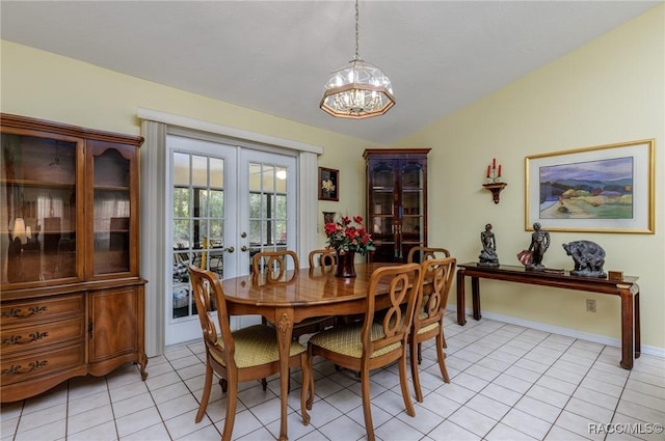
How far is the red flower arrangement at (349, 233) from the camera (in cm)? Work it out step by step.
Edges: (325, 235), (371, 235)
Physical size ≈ 33.7 cm
Apparent size = 371 - 325 = 46 px
Focal length ≈ 310 px
Distance from the camera = focal length × physical size / apparent size = 310 × 33.7 / 46 = 227.1 cm
